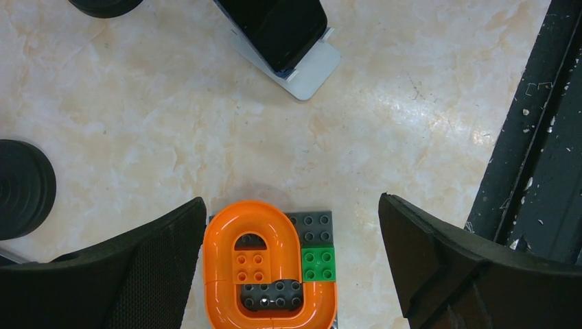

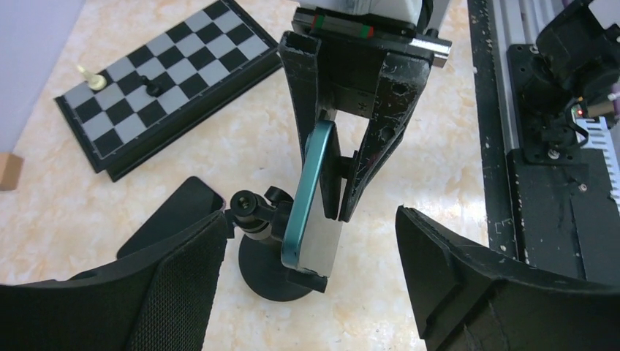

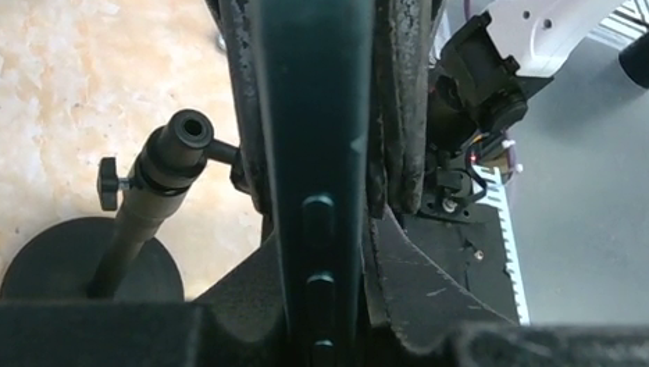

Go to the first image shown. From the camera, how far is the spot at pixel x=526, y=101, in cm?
30.5 cm.
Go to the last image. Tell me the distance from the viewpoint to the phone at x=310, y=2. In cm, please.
5.0 cm.
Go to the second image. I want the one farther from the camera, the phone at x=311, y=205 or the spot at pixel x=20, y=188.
The spot at pixel x=20, y=188.
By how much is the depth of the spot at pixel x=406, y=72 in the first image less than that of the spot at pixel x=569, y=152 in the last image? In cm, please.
39.8 cm.
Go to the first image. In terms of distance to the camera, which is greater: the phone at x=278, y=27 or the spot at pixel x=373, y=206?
The spot at pixel x=373, y=206.
